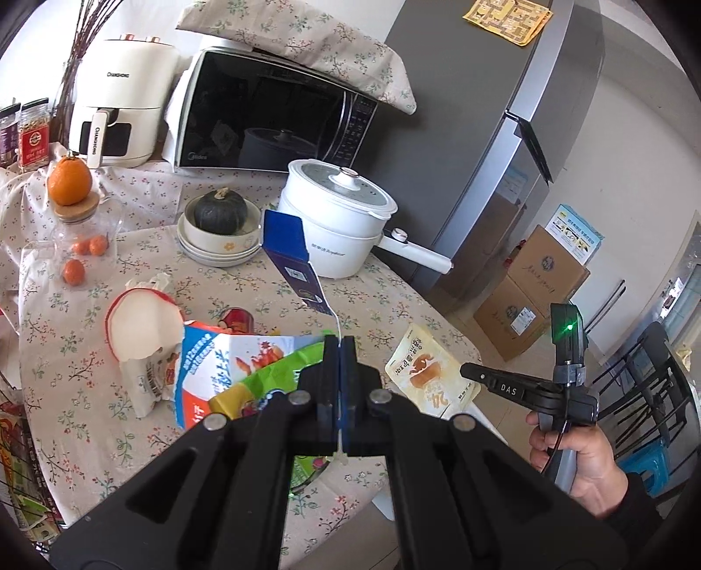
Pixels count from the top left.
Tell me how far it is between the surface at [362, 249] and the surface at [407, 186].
Around 360 mm.
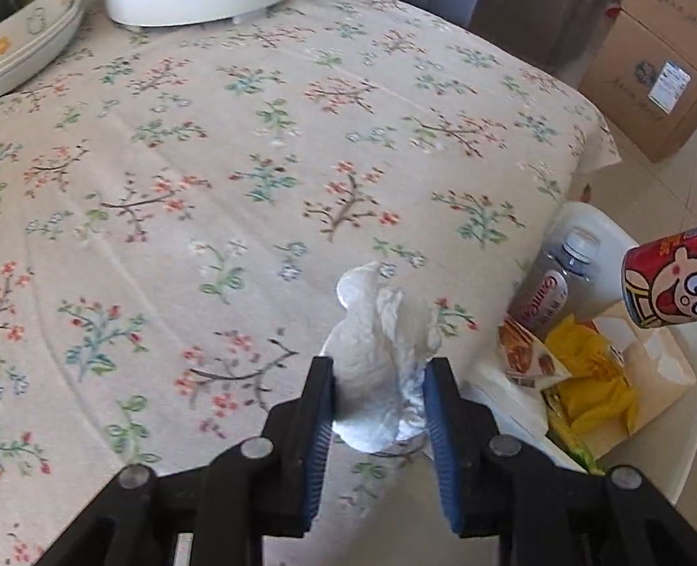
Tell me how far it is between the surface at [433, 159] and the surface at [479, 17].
Around 396 mm.
